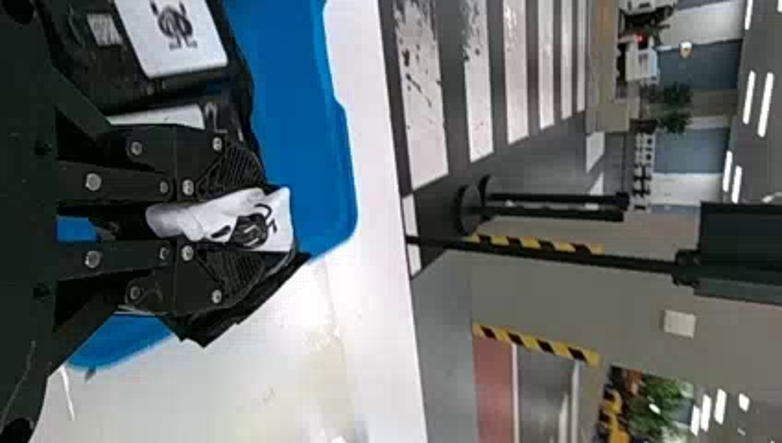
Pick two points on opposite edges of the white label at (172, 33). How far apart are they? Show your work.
Physical size ≈ 6.0 cm
Edge pixels: (131, 39), (215, 27)
Apparent size = √((215 - 131)² + (39 - 27)²) = 85 px
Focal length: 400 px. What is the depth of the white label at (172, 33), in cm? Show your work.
Distance from the camera = focal length × physical size / apparent size = 400 × 6.0 / 85 = 28.2 cm
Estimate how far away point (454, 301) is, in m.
2.522
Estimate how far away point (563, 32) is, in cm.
438.0
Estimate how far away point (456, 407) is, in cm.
268.8
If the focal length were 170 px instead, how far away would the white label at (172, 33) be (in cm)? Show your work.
Distance from the camera = focal length × physical size / apparent size = 170 × 6.0 / 85 = 12.0 cm
